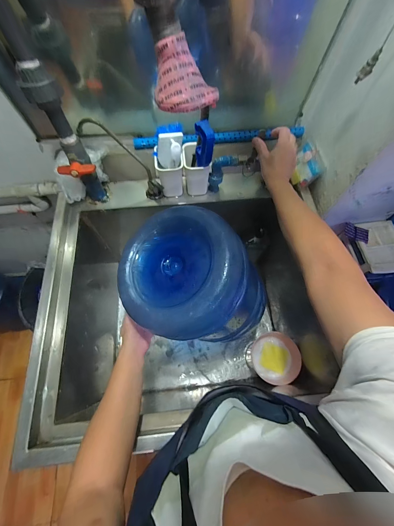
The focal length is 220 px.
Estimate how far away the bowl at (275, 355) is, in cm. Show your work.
Opposite edges: (275, 331), (275, 386)
Real size ≈ 17.1 cm
Apparent size = 386 - 331 = 55 px
Depth = focal length · real size / apparent size = 220 · 17.1 / 55 = 68.4 cm
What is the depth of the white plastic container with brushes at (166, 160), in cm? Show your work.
Opposite edges: (169, 124), (169, 197)
Real size ≈ 19.0 cm
Apparent size = 197 - 124 = 73 px
Depth = focal length · real size / apparent size = 220 · 19.0 / 73 = 57.3 cm
